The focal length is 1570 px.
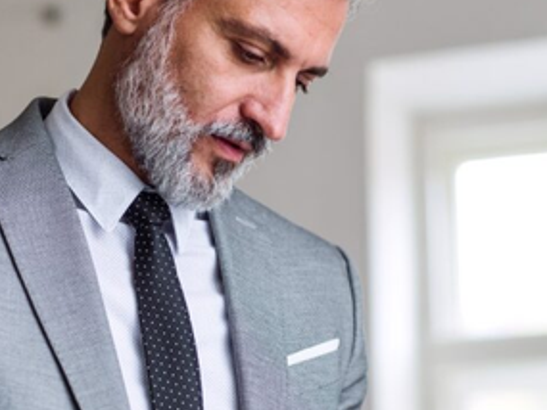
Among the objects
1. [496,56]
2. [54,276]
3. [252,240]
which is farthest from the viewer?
[496,56]

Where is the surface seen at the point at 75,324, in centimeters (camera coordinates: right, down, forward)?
(-19, 12, 152)

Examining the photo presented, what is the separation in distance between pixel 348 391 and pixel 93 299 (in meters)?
0.45

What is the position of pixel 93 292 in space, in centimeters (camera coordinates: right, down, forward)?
(-18, 9, 155)

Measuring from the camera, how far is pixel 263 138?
1772mm

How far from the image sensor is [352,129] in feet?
16.5

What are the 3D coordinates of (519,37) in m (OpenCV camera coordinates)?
(0.77, -0.53, 4.97)

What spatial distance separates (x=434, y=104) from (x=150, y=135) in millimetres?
3856

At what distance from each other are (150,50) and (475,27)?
3.35m

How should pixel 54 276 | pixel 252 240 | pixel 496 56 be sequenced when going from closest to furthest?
pixel 54 276, pixel 252 240, pixel 496 56

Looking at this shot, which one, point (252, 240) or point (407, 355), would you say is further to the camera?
point (407, 355)

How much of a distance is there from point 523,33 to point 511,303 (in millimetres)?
1034

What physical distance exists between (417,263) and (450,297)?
0.63 feet

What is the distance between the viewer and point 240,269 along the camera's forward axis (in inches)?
69.8

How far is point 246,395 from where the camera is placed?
1631mm

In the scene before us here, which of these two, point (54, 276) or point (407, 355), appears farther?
point (407, 355)

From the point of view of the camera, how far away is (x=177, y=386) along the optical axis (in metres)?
1.57

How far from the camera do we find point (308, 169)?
198 inches

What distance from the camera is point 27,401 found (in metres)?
1.45

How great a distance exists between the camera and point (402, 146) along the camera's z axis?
17.9ft

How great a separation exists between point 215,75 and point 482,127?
12.8ft

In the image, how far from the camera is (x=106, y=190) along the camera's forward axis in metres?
1.72
